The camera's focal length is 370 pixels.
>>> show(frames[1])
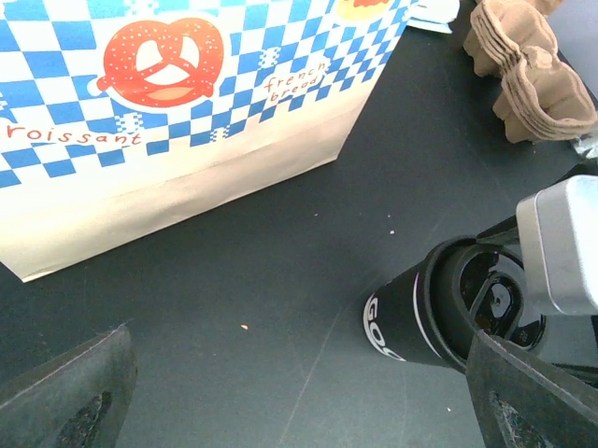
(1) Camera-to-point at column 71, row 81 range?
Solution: approximately 13.9 centimeters
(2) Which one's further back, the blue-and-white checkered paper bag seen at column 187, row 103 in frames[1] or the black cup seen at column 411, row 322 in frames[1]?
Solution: the black cup
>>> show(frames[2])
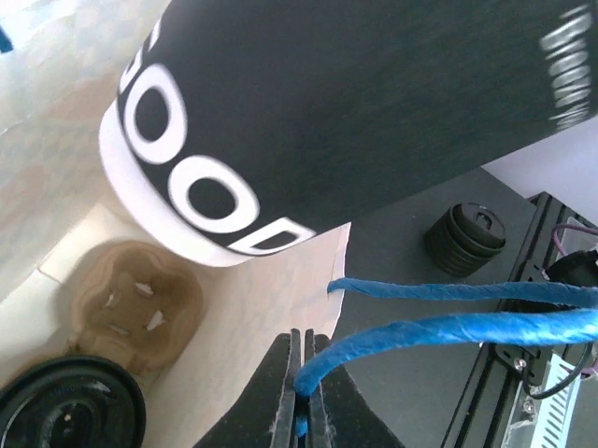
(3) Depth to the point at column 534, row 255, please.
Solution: approximately 59.9 centimeters
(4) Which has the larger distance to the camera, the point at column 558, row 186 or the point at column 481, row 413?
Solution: the point at column 558, row 186
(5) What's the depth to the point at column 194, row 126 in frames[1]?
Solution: approximately 19.5 centimeters
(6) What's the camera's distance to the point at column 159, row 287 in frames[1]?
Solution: approximately 27.2 centimeters
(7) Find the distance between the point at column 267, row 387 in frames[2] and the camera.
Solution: approximately 6.6 centimeters
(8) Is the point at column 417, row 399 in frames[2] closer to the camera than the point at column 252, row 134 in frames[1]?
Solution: no
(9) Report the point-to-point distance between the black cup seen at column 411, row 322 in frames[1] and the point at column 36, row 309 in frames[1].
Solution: approximately 24.5 centimeters
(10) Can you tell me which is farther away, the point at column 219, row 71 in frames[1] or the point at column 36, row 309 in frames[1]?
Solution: the point at column 36, row 309 in frames[1]
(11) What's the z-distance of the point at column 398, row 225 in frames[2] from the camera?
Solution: approximately 55.1 centimeters
